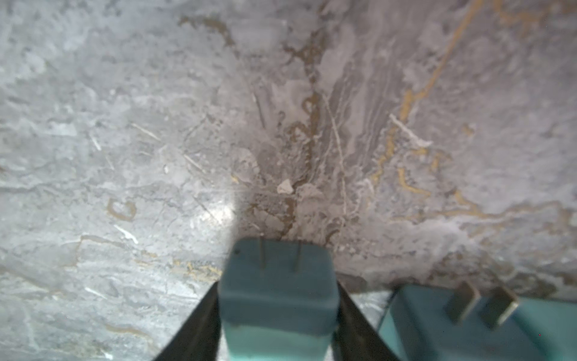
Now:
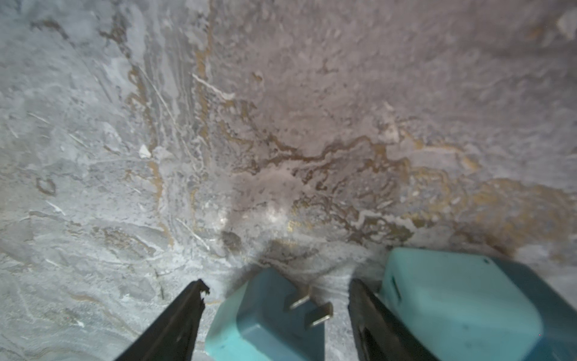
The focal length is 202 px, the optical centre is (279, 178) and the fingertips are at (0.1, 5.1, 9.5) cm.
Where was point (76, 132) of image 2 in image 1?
[195, 155]
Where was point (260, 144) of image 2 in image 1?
[438, 196]
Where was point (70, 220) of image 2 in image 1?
[142, 248]
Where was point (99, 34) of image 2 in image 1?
[283, 49]
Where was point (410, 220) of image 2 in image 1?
[562, 279]
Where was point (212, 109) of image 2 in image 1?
[397, 154]
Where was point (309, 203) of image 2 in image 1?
[464, 256]
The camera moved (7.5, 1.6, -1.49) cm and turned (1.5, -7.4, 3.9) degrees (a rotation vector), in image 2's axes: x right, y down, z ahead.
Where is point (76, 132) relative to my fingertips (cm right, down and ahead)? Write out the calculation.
In image 1: (195, 155)
Lens distortion: small
Corrected for the turn = (195, 155) rotated by (-1.5, 7.4, -3.9) degrees = (223, 166)
Parallax in x = 223 - 76 = 147 px
Pixels from centre = 223 - 279 = -56 px
Depth = (focal length × move right - pixels from centre × move ahead) / parallax = (202 × 7.5 - (-56) × (-1.49)) / 147 = (1515 - 83.44) / 147 = 1431.56 / 147 = 9.7 cm
Right of the camera = (x - centre x) × depth / focal length = (76 - 279) × 9.7 / 202 = -9.7 cm
Down from the camera = (y - centre y) × depth / focal length = (132 - 178) × 9.7 / 202 = -2.2 cm
Offset = (right, down, depth) - fingertips = (-9.7, -2.2, 9.7) - (0.1, 5.1, 9.5) = (-9.8, -7.3, 0.2) cm
Is that point where the fingertips would close? no
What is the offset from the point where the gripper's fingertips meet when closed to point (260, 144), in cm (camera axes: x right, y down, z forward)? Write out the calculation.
In image 1: (438, 196)
Lens distortion: small
Corrected for the turn = (438, 196) rotated by (-1.5, 7.4, -3.9) degrees = (487, 191)
Parallax in x = 487 - 260 = 227 px
Pixels from centre = 487 - 279 = 208 px
Depth = (focal length × move right - pixels from centre × move ahead) / parallax = (202 × 7.5 - 208 × (-1.49)) / 227 = (1515 - (-309.92)) / 227 = 1824.92 / 227 = 8.0 cm
Right of the camera = (x - centre x) × depth / focal length = (260 - 279) × 8.0 / 202 = -0.8 cm
Down from the camera = (y - centre y) × depth / focal length = (144 - 178) × 8.0 / 202 = -1.3 cm
Offset = (right, down, depth) - fingertips = (-0.8, -1.3, 8.0) - (0.1, 5.1, 9.5) = (-0.9, -6.4, -1.5) cm
Is that point where the fingertips would close? no
